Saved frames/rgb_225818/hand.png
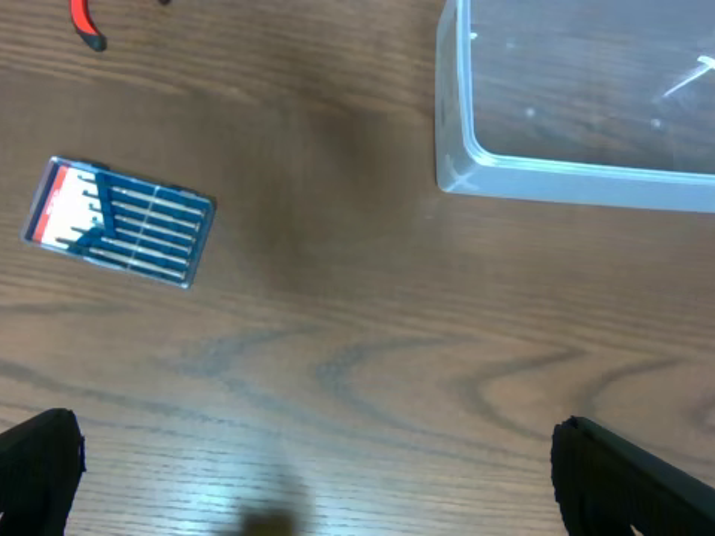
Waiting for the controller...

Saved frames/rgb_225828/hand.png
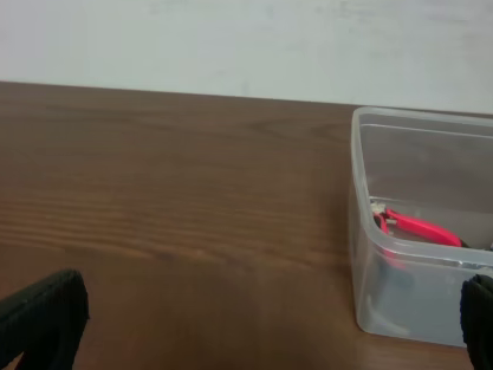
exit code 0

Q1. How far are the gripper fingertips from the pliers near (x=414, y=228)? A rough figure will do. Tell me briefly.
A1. It measures 29 cm.

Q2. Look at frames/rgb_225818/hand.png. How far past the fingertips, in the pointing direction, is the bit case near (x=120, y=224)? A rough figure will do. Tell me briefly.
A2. Around 28 cm to go.

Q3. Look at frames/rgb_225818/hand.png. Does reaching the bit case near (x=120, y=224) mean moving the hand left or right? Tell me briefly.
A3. I'm going with left.

